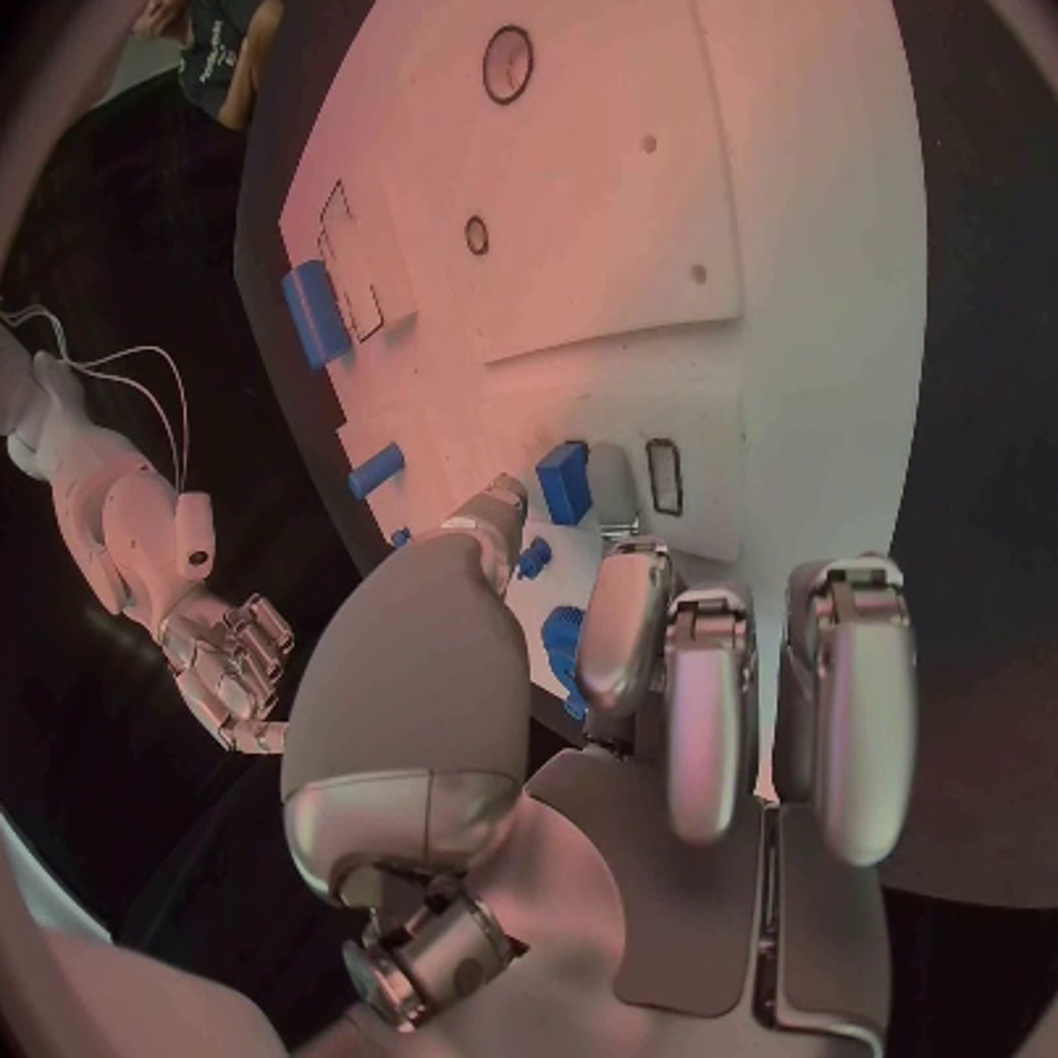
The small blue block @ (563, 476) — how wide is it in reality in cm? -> 1.9 cm
